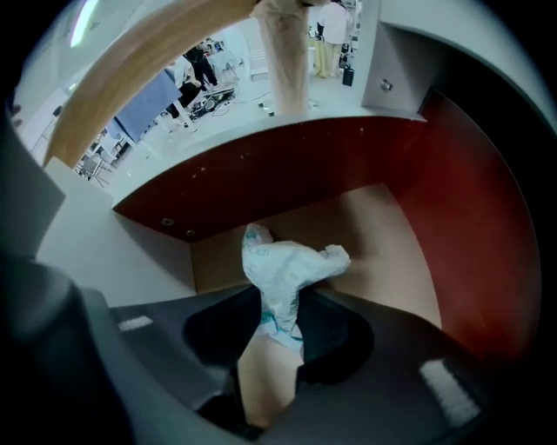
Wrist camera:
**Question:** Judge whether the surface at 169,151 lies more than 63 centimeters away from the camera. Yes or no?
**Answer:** Yes.

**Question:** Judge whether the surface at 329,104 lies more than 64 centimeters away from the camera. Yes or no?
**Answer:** Yes.

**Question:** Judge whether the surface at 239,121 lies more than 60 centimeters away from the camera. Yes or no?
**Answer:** Yes.

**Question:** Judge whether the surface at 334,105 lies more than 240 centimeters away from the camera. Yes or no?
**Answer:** No.

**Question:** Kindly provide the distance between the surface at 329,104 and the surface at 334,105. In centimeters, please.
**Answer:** About 5.3 centimeters.

